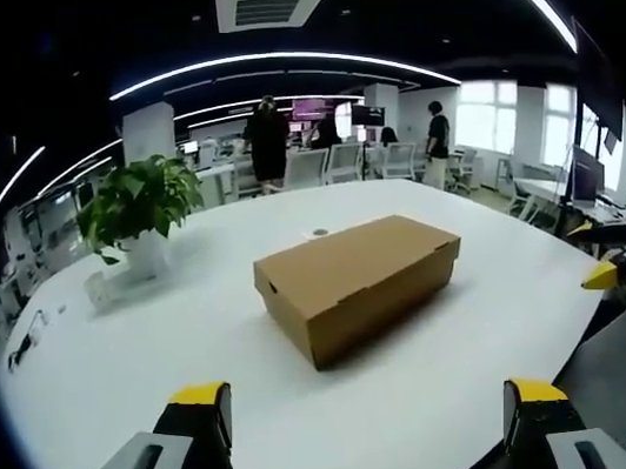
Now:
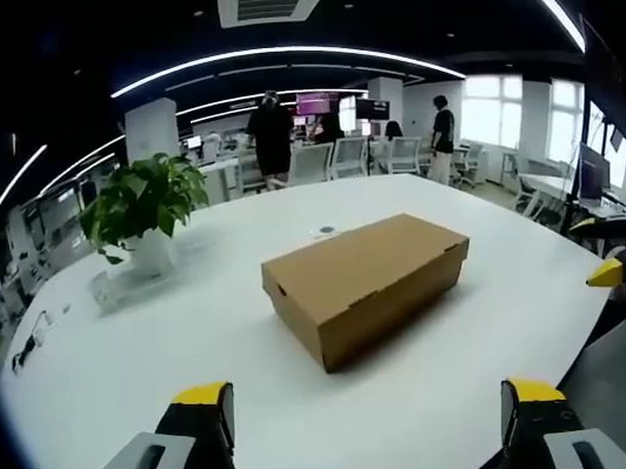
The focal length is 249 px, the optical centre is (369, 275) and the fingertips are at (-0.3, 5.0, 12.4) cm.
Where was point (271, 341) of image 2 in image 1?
[262, 339]
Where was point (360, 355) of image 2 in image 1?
[351, 352]
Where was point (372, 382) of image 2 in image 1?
[364, 379]
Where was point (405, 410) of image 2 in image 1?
[397, 408]
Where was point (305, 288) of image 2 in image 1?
[295, 285]
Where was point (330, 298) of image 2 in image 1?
[320, 295]
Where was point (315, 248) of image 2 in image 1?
[307, 247]
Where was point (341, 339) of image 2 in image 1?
[331, 335]
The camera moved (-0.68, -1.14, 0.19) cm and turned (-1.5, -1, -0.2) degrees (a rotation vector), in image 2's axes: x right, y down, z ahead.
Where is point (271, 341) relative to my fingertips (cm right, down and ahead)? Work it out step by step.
Same point in image 1: (262, 339)
Lens distortion: too large to triangulate
Depth by eye ≈ 32.6 cm
Right of the camera ≈ -13.9 cm
Down from the camera ≈ 9.4 cm
From the fingertips = (right, down, depth) - fingertips = (-13.9, 9.4, 32.6) - (-0.3, 5.0, 12.4) = (-13.6, 4.4, 20.2) cm
If I closed now, would that point be between the fingertips? no
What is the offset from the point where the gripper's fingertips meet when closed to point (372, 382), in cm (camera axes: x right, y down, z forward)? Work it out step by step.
Same point in image 1: (364, 379)
Lens distortion: too large to triangulate
Depth by eye ≈ 27.8 cm
Right of the camera ≈ 0.4 cm
Down from the camera ≈ 12.9 cm
From the fingertips = (right, down, depth) - fingertips = (0.4, 12.9, 27.8) - (-0.3, 5.0, 12.4) = (0.7, 7.9, 15.4) cm
If I closed now, would that point be between the fingertips? no
